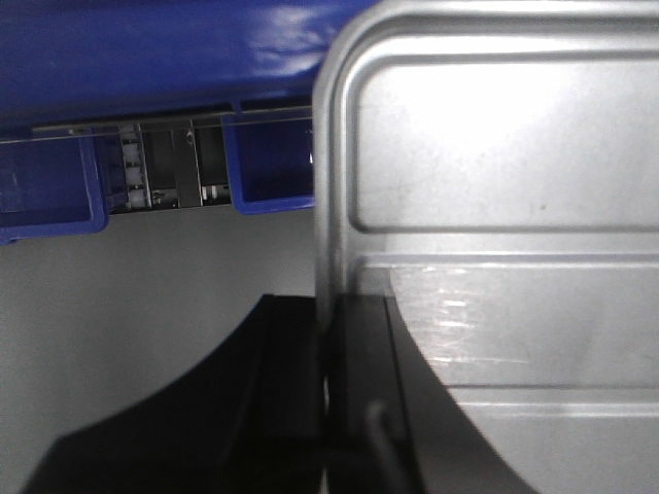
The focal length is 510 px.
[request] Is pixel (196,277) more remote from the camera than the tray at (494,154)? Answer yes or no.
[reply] Yes.
